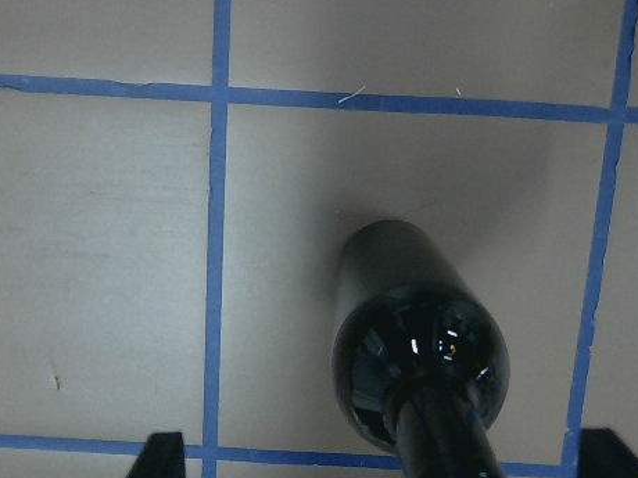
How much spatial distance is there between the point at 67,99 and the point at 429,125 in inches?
8.70

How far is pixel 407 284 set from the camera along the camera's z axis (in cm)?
26.5

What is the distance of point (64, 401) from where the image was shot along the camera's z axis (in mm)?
436

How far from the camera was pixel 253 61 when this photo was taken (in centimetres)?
38.1

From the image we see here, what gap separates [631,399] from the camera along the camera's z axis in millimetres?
422

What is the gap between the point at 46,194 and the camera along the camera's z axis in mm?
404

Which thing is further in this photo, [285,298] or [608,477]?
[285,298]

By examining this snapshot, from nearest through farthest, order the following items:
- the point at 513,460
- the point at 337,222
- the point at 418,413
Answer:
the point at 418,413 < the point at 337,222 < the point at 513,460

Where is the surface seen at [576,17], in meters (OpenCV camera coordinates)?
(0.151, -0.130, 0.369)

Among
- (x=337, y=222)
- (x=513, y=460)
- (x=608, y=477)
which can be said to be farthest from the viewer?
(x=513, y=460)

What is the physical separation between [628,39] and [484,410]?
25.2cm

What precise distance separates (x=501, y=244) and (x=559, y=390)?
0.350 ft

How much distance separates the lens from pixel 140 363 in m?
0.428

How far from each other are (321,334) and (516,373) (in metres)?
0.130

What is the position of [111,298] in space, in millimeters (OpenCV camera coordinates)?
(-134, 38, 418)

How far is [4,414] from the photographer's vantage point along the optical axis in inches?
17.31

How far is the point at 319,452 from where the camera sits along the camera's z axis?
0.438 meters

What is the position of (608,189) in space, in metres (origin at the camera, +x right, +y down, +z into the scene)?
(0.178, -0.031, 0.391)

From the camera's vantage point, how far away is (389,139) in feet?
1.276

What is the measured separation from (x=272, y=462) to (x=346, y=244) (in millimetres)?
159

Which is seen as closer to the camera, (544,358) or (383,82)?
(383,82)

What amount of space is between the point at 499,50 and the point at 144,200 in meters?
0.235
